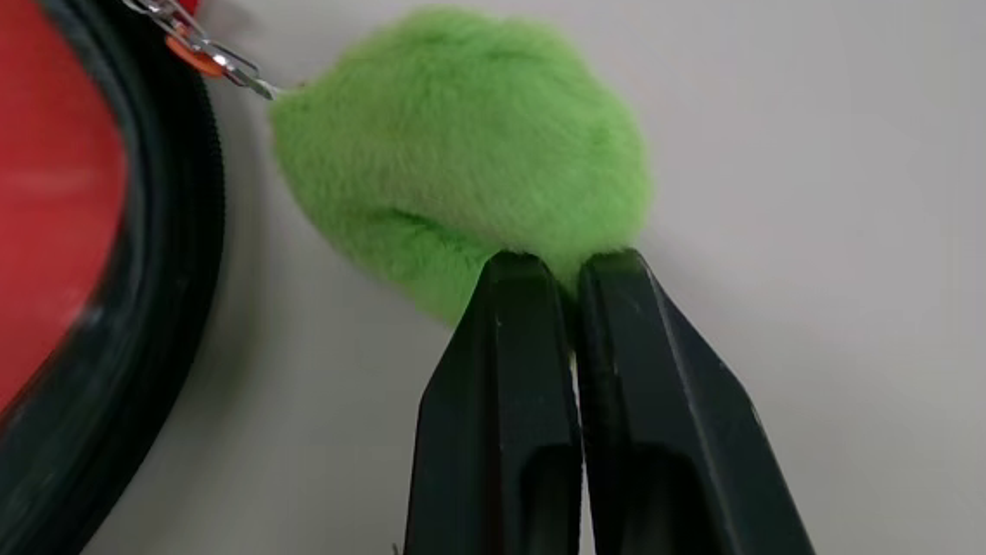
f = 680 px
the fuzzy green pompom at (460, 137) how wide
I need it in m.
0.046 meters.
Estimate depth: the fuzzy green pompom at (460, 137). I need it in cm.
8.7 centimeters.
